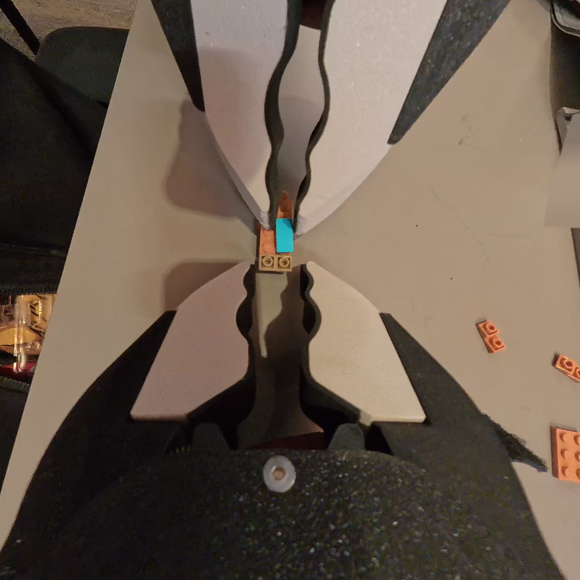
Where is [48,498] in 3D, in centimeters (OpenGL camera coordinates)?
(-4.4, -3.7, -4.8)

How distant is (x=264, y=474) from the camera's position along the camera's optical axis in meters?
0.05

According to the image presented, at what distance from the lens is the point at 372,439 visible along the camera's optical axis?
66 millimetres

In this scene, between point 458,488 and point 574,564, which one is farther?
point 574,564

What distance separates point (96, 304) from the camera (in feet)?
0.44

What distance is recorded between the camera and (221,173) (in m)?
0.16

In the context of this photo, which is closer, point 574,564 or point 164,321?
point 164,321

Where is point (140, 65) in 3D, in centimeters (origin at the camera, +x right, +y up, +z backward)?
(-9.4, 14.1, -16.4)

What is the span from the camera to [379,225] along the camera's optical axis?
16.5cm

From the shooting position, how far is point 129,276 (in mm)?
139

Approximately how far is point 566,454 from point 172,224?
0.784 ft

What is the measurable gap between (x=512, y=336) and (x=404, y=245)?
0.258 ft

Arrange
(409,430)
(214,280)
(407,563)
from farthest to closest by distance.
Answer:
(214,280) > (409,430) > (407,563)

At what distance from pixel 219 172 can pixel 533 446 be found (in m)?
0.23

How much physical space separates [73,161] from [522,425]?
323 millimetres

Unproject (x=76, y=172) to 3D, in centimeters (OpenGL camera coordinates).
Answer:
(-15.2, 8.4, -18.6)

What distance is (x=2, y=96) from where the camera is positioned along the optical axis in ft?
0.50

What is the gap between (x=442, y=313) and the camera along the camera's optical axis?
0.16 meters

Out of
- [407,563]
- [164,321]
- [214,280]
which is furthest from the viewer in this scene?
[214,280]

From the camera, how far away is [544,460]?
150mm

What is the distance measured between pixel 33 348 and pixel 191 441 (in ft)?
0.52

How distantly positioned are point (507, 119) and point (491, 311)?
0.14 meters

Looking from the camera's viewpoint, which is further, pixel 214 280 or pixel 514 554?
pixel 214 280
